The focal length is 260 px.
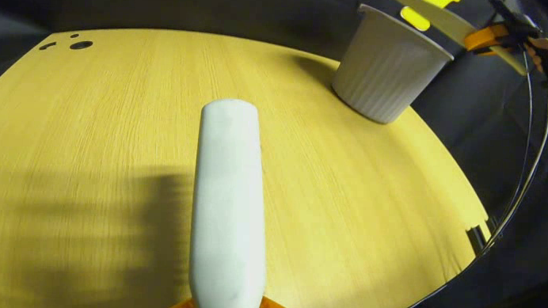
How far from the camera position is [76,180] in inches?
7.70

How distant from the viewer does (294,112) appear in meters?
0.431

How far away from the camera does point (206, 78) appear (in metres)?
0.422

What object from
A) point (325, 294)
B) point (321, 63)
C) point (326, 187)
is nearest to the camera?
point (325, 294)

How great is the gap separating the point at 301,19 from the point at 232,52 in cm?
25.2

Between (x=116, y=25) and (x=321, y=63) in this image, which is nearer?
(x=116, y=25)

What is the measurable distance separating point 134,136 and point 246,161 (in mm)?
206

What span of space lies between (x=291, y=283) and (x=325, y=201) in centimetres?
12.6

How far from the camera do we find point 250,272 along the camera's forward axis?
9.7 centimetres

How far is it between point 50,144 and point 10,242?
143 mm

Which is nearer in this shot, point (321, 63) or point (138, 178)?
point (138, 178)

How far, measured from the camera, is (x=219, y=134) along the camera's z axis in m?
0.135

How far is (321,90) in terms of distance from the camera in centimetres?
55.0

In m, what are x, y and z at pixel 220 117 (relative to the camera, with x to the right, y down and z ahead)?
(-0.030, -0.024, 0.142)

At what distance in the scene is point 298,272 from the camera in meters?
0.218

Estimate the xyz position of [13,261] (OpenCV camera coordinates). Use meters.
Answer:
(-0.217, 0.098, 0.107)

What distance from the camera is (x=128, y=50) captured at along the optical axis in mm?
432

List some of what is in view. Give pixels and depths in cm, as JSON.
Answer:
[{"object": "bin", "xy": [387, 75], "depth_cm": 44.4}, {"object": "broom", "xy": [229, 210], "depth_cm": 11.0}]
